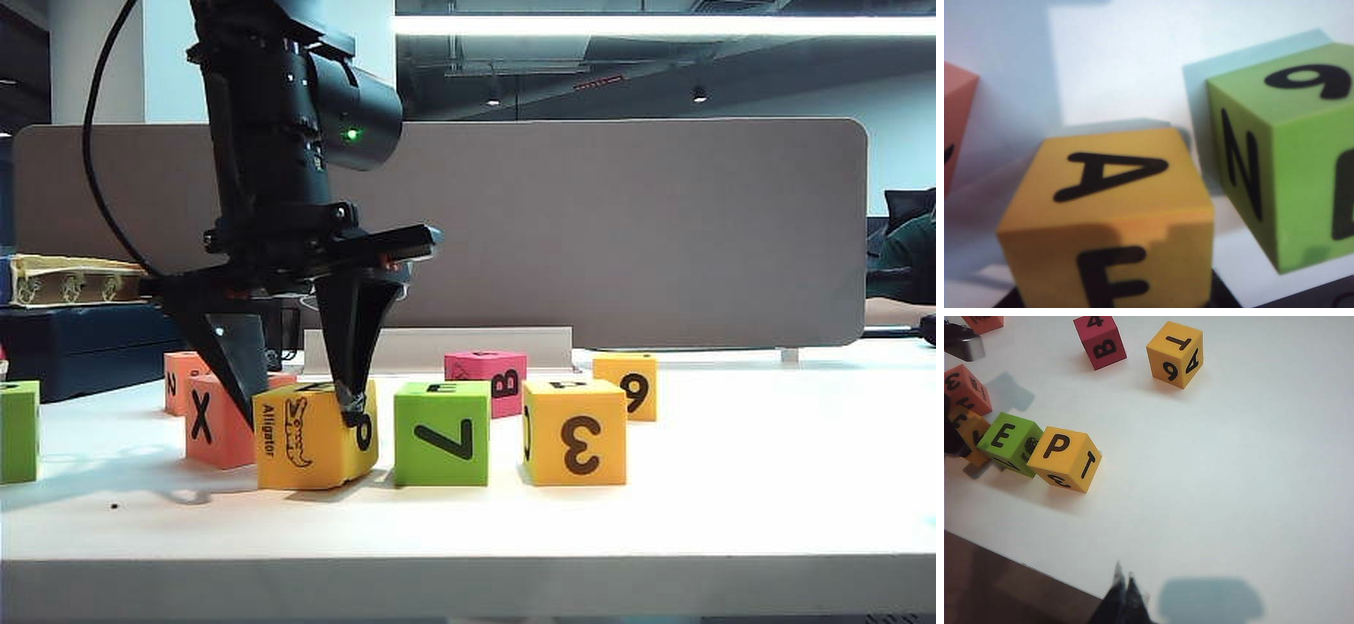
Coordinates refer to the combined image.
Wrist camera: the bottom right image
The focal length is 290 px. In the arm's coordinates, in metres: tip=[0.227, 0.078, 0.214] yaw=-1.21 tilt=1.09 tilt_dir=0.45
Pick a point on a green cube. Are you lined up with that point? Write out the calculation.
Green cube: pixel (1009, 437)
Spot straight below the gripper: (1179, 619)
Gap right in the image ≈ -0.180 m
Gap up in the image ≈ 0.176 m
Image right, in the arm's axes = (cos(yaw), sin(yaw)) = (cos(-1.21), sin(-1.21)) = (0.353, -0.936)
Image up, in the arm's axes = (-sin(yaw), cos(yaw)) = (0.936, 0.353)
Move = gap right · image right + gap up · image up = -0.180 · (0.353, -0.936) + 0.176 · (0.936, 0.353) = (0.101, 0.231) m
Goal = tip + move = (0.227, 0.078) + (0.101, 0.231) = (0.328, 0.309) m
Length of the move = √(0.101² + 0.231²) = 0.252 m
Lined up (within 0.02 m)? 0.252 ≥ 0.02, so no
